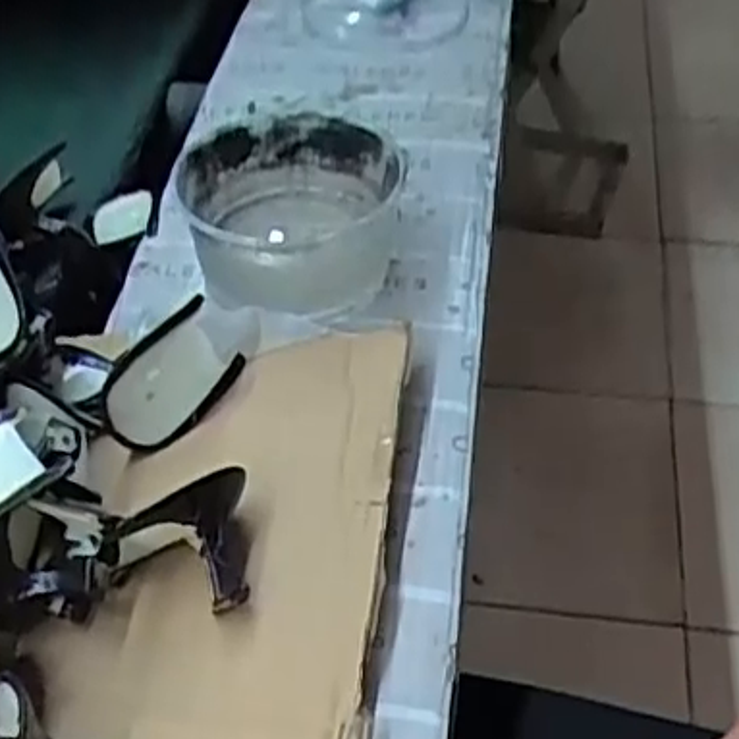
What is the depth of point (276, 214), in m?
0.535
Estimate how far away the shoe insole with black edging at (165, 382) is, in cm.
49.6
